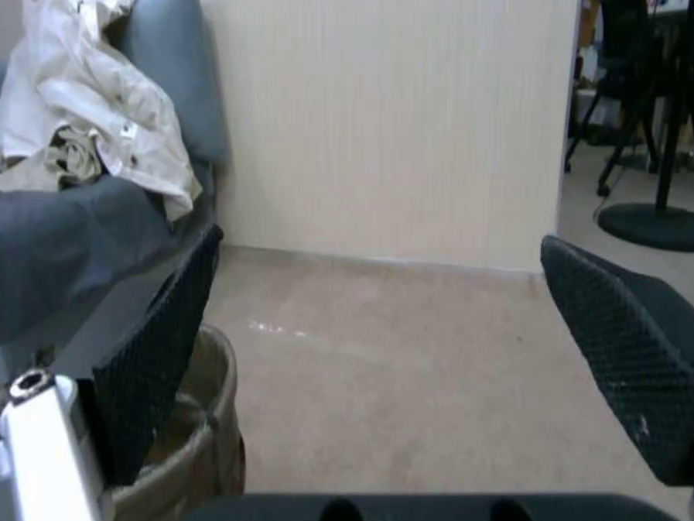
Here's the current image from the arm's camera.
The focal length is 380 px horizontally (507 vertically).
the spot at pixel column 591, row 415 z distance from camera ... 71.7 centimeters
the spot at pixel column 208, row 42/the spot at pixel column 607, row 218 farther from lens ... The spot at pixel column 607, row 218
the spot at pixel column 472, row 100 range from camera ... 112.4 centimeters
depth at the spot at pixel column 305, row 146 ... 129.6 centimeters
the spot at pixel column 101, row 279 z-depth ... 96.4 centimeters
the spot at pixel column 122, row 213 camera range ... 101.6 centimeters
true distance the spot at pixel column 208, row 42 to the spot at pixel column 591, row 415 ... 135.2 centimeters
